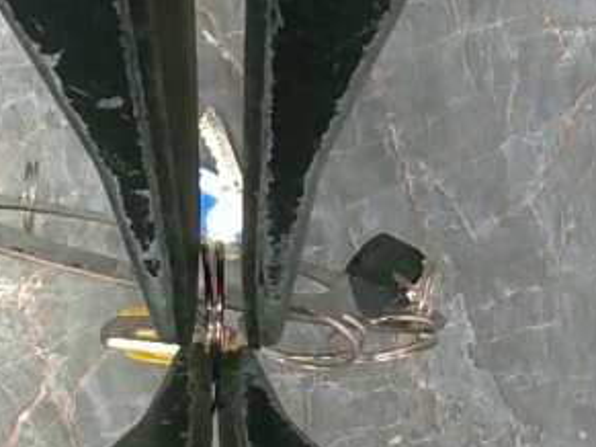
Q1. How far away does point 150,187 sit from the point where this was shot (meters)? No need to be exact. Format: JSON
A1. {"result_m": 0.10}

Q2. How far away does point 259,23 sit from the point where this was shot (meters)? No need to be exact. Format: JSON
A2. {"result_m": 0.09}

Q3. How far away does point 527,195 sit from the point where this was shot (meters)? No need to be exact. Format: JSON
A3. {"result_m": 0.33}

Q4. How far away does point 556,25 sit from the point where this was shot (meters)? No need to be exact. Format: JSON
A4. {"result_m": 0.33}

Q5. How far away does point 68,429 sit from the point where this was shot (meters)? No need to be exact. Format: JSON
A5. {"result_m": 0.31}

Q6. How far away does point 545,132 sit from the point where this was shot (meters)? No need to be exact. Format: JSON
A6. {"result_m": 0.33}

